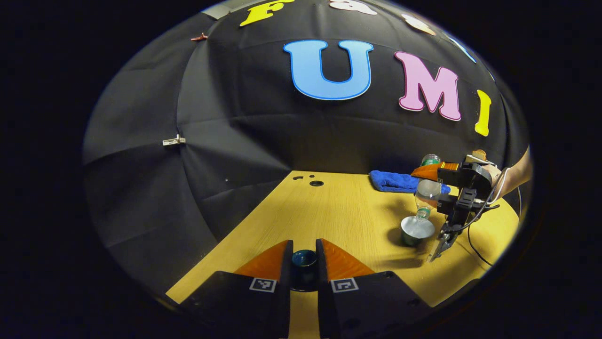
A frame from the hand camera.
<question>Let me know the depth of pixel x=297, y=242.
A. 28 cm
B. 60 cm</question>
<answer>A</answer>
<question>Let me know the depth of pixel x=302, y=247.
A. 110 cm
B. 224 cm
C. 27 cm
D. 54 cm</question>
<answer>C</answer>
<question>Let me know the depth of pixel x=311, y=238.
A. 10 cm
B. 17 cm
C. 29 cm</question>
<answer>C</answer>
